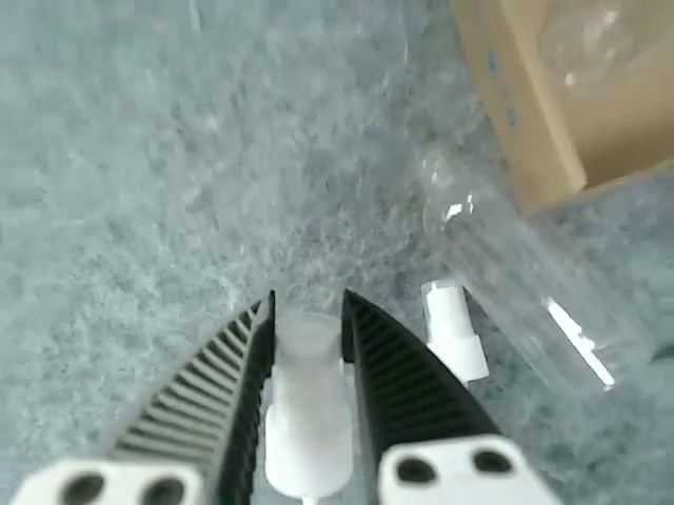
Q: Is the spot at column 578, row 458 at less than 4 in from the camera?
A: no
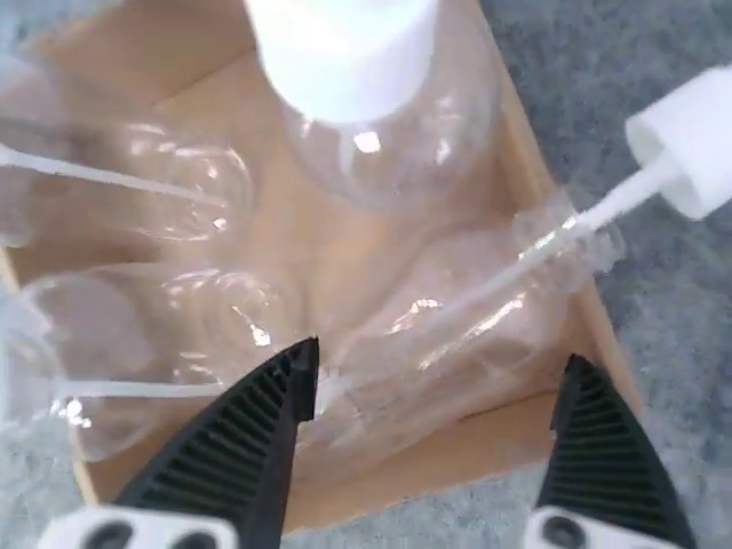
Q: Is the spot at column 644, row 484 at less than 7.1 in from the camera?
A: yes
